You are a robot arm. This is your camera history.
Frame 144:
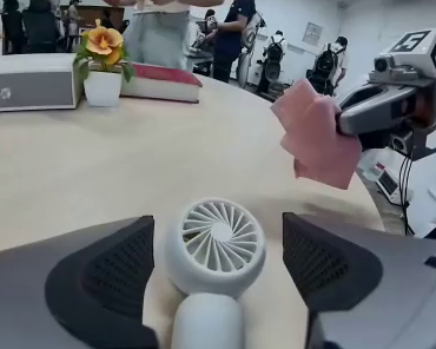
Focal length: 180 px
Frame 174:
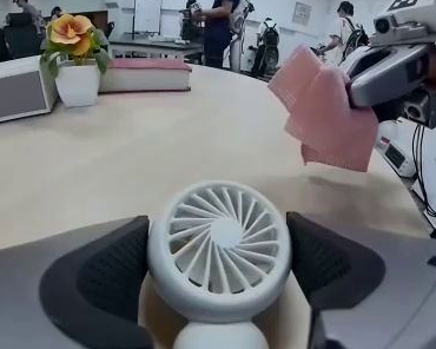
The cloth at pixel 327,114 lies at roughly 120 millimeters from the camera.
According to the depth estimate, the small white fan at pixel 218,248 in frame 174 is 74 millimeters from the camera.
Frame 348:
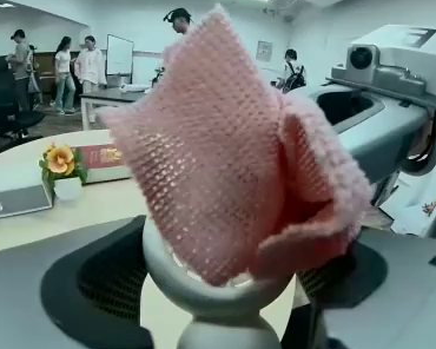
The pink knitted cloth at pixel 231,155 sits 53 millimeters from the camera.
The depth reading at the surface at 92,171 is 436 millimeters.
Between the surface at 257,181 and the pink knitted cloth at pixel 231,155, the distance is 12 millimeters.
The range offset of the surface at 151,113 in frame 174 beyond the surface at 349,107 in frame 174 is 132 millimeters.
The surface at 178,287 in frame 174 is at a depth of 62 millimeters.
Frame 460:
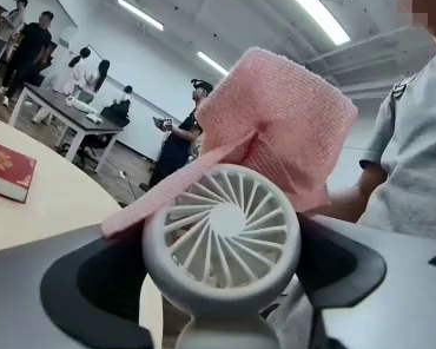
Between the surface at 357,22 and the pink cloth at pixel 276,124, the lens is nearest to the pink cloth at pixel 276,124.
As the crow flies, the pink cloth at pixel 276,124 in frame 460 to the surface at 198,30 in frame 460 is 4375 millimeters.
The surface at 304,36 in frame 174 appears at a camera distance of 3334 millimeters.
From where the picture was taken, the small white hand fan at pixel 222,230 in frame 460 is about 96 millimeters away.
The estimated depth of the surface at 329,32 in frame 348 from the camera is 2346 millimeters.
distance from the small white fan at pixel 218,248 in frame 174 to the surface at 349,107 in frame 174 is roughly 144 millimeters
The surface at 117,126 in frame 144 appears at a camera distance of 251 millimeters.
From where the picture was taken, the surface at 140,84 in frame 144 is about 334 millimeters away.
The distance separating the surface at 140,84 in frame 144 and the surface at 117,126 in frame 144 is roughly 147 millimeters.
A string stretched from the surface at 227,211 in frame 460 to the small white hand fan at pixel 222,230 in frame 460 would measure 11 millimeters.
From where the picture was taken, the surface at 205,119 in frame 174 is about 263 millimeters away.
